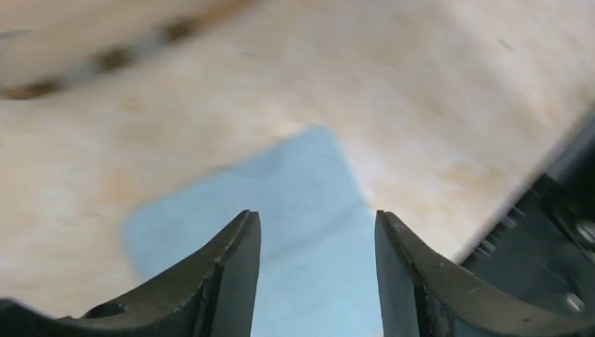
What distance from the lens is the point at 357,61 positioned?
302mm

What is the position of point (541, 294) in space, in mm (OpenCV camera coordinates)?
(172, 89, 318)

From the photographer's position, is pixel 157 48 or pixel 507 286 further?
pixel 507 286

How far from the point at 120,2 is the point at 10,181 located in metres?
0.114

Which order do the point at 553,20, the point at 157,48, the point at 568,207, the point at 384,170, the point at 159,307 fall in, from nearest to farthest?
the point at 159,307
the point at 157,48
the point at 384,170
the point at 568,207
the point at 553,20

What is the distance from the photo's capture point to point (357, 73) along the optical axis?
30.1 centimetres

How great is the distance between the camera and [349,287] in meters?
0.287

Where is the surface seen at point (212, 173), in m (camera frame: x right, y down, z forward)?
(-0.049, 0.003, 0.271)

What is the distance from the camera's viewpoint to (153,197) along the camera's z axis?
26.1 cm

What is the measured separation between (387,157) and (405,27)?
92 mm

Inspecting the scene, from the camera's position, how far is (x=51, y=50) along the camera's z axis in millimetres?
253

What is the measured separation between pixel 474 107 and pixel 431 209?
0.266 ft

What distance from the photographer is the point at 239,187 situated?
27.4cm

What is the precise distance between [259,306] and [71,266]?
10.4 cm

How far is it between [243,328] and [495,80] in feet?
0.952

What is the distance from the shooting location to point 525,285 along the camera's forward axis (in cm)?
31.7

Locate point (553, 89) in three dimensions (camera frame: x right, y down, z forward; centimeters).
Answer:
(19.7, -6.1, 34.4)

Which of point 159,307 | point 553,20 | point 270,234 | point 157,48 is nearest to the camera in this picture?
point 159,307

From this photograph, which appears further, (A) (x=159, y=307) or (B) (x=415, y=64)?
(B) (x=415, y=64)

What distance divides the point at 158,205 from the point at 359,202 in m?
0.121

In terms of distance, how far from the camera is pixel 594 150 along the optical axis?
0.341 m

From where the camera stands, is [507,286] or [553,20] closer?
[507,286]

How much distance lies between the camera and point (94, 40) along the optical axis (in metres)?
0.260
